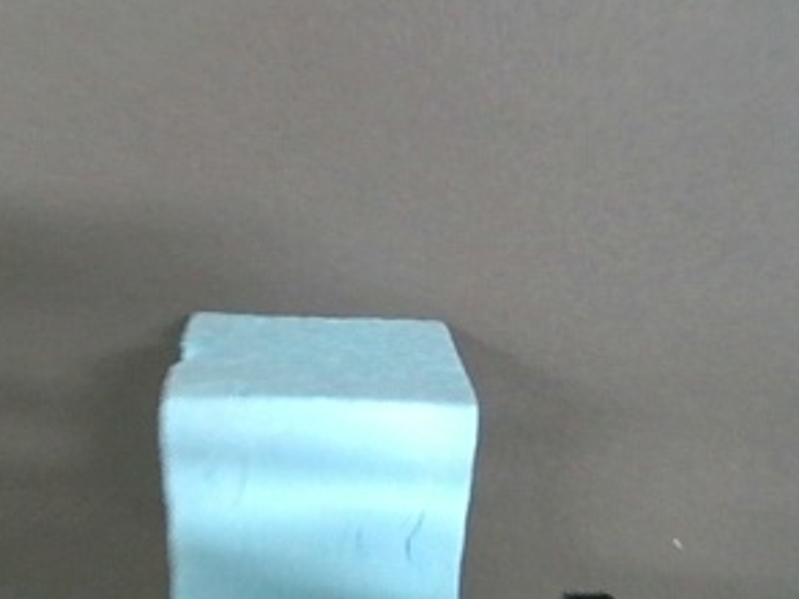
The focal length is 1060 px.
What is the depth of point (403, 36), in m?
0.239
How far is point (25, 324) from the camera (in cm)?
25.4
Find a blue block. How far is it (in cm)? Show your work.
Position in the image: (318, 504)
Opposite edges: (164, 505), (465, 517)
Span in pixels = sqrt((465 - 164)^2 + (517 - 505)^2) = 301 px
True span ≈ 5.5 cm
Distance from the camera = focal length * true span / span in pixels = 1060 * 5.5 / 301 = 19.4 cm
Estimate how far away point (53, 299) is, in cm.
25.2
